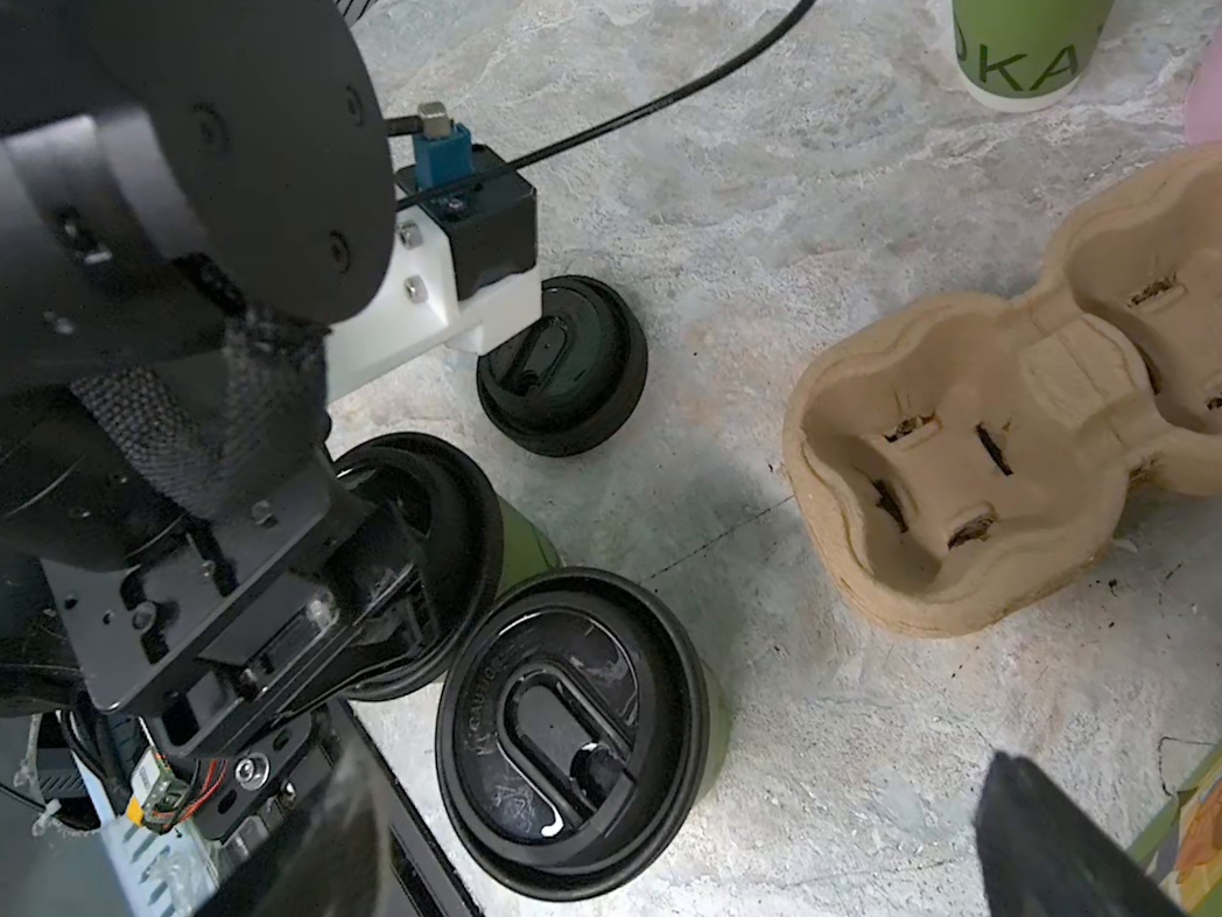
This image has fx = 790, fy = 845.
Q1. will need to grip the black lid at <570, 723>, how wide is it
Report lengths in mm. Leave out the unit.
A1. 82

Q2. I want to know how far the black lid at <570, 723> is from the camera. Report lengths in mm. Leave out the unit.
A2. 232

